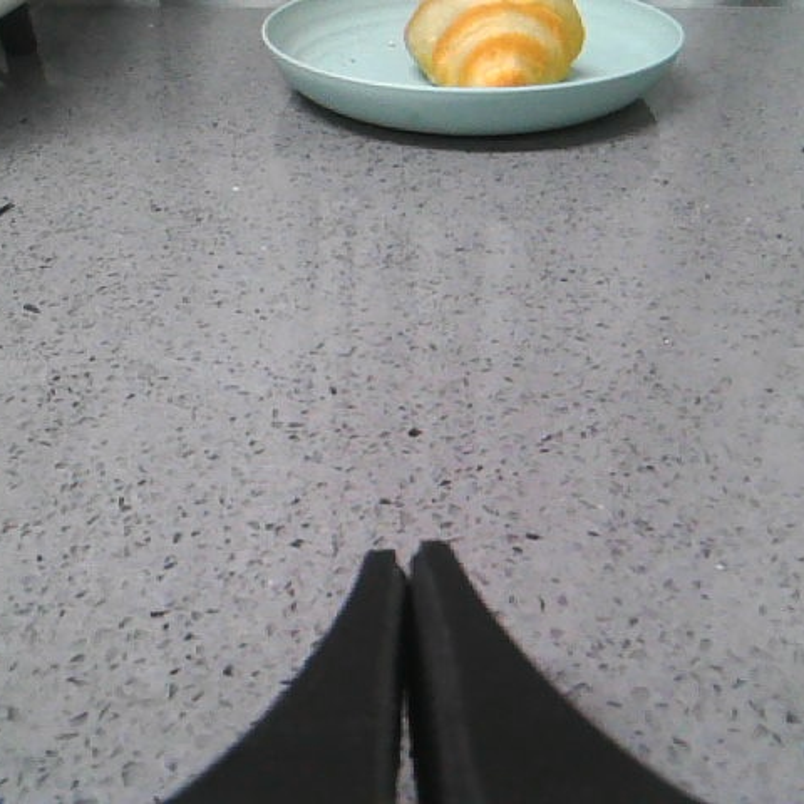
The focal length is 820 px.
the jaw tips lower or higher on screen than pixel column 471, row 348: lower
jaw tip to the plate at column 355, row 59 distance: 0.38 metres
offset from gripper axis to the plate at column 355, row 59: left by 0.02 metres / up by 0.08 metres
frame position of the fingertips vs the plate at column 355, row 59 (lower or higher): lower
